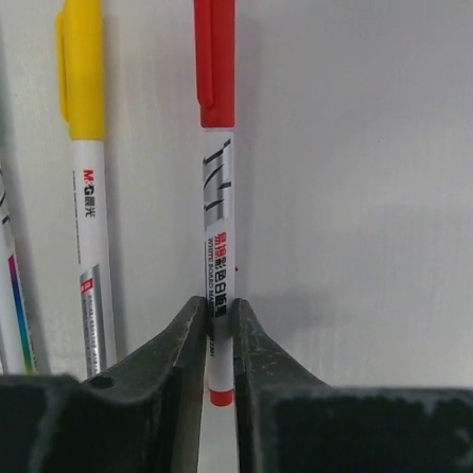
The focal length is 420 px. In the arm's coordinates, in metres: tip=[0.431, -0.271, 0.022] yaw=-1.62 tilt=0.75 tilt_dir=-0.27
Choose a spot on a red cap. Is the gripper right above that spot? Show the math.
Red cap: at (214, 15)
Going straight down, the gripper lands at: (237, 303)
Offset right in the picture ≈ -0.011 m
Offset up in the picture ≈ 0.094 m
Picture right, in the arm's axes = (cos(yaw), sin(yaw)) = (cos(-1.62), sin(-1.62)) = (-0.049, -0.999)
Picture up, in the arm's axes = (-sin(yaw), cos(yaw)) = (0.999, -0.049)
Move = offset right × picture right + offset up × picture up = -0.011 × (-0.049, -0.999) + 0.094 × (0.999, -0.049) = (0.094, 0.006) m
Goal = tip + move = (0.431, -0.271) + (0.094, 0.006) = (0.525, -0.265) m
Length of the move = √(0.094² + 0.006²) = 0.094 m
Lined up (within 0.02 m)? 0.094 ≥ 0.02, so no
